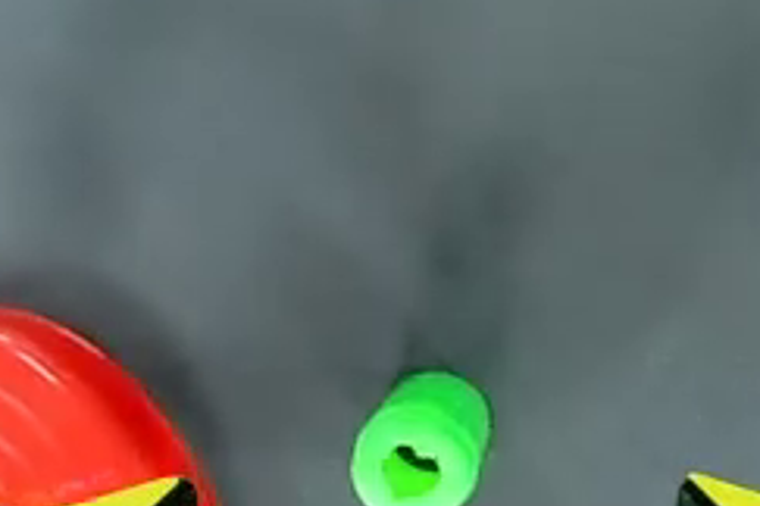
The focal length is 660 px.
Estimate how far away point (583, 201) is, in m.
0.174
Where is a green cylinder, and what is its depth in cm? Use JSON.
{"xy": [417, 457], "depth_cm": 12.9}
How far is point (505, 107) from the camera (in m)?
0.178
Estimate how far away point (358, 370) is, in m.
0.176
